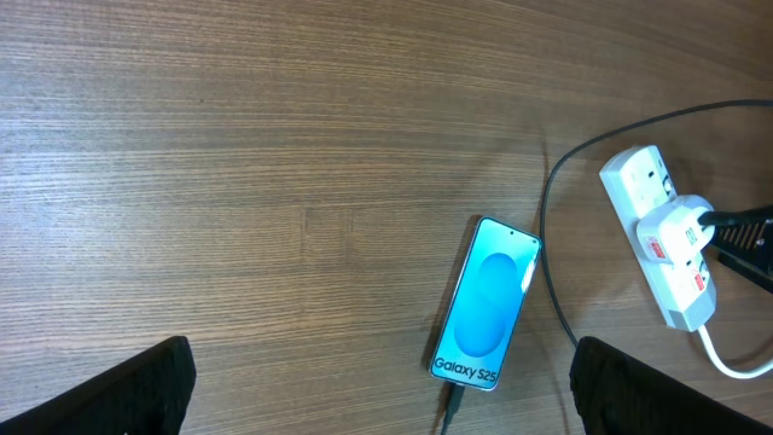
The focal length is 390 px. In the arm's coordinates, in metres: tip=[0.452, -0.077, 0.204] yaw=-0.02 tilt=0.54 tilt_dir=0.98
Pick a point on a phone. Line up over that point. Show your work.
Phone: pixel (500, 261)
Where the gripper would land: (298, 258)
Offset right in the image: about 0.176 m
Offset up in the image: about -0.006 m
Image right, in the arm's axes = (cos(yaw), sin(yaw)) = (cos(-0.02), sin(-0.02)) = (1.000, -0.020)
Image up, in the arm's axes = (-sin(yaw), cos(yaw)) = (0.020, 1.000)
Move = offset right * image right + offset up * image up = 0.176 * (1.000, -0.020) + (-0.006) * (0.020, 1.000) = (0.176, -0.010) m
Goal = tip + move = (0.452, -0.077) + (0.176, -0.010) = (0.628, -0.087) m
Distance to move = sqrt(0.176^2 + (-0.010)^2) = 0.176 m
Lined up before the move (within 0.02 m)? 0.176 >= 0.02, so no
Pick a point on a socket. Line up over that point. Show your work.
Socket: pixel (640, 187)
Where the gripper would land: (298, 258)
Offset right in the image: about 0.322 m
Offset up in the image: about 0.063 m
Image right, in the arm's axes = (cos(yaw), sin(yaw)) = (cos(-0.02), sin(-0.02)) = (1.000, -0.020)
Image up, in the arm's axes = (-sin(yaw), cos(yaw)) = (0.020, 1.000)
Move = offset right * image right + offset up * image up = 0.322 * (1.000, -0.020) + 0.063 * (0.020, 1.000) = (0.323, 0.057) m
Goal = tip + move = (0.452, -0.077) + (0.323, 0.057) = (0.775, -0.020) m
Distance to move = sqrt(0.323^2 + 0.057^2) = 0.328 m
Lined up before the move (within 0.02 m)? 0.328 >= 0.02, so no
